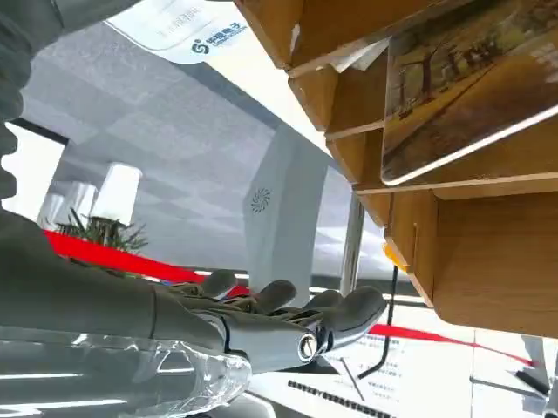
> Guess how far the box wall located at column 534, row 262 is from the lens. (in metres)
0.156 metres.
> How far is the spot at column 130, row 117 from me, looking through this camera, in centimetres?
198.0 centimetres.
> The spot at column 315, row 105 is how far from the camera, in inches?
4.9 inches.
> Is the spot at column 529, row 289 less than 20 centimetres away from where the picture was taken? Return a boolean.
True
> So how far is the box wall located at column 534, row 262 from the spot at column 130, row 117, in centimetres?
209.5 centimetres.
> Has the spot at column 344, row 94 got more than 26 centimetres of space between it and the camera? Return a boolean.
False
